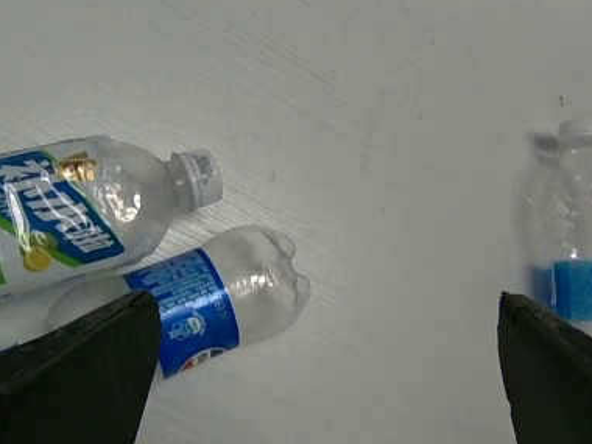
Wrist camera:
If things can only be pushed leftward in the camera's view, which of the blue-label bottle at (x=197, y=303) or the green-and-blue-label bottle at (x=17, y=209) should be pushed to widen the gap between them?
The green-and-blue-label bottle
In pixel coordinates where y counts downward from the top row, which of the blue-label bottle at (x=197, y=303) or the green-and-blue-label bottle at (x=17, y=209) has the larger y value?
The blue-label bottle
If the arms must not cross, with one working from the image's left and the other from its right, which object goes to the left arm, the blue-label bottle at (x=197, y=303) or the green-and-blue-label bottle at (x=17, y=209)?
The green-and-blue-label bottle
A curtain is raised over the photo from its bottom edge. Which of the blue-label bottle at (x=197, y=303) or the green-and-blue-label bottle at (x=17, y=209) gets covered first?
The blue-label bottle
